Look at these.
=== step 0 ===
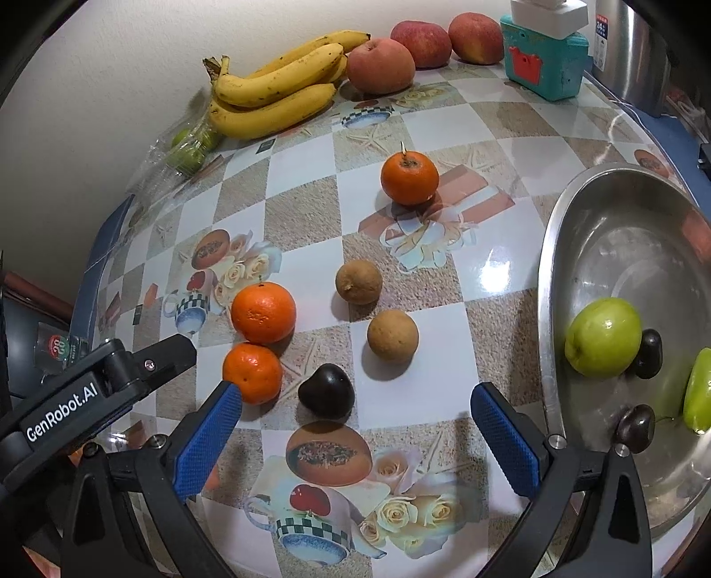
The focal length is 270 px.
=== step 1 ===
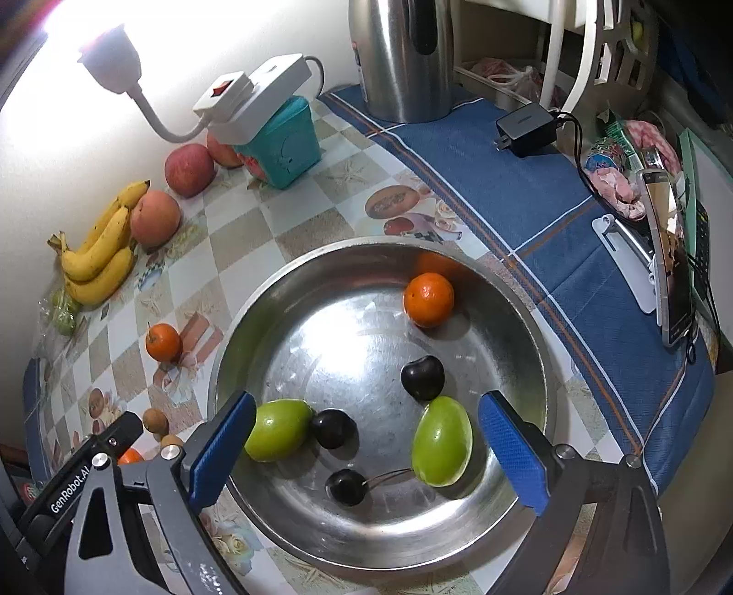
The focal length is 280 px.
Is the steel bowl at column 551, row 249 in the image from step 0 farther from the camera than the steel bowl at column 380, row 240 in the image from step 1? no
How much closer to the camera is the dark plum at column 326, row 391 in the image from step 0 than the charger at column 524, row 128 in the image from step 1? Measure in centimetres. 9.1
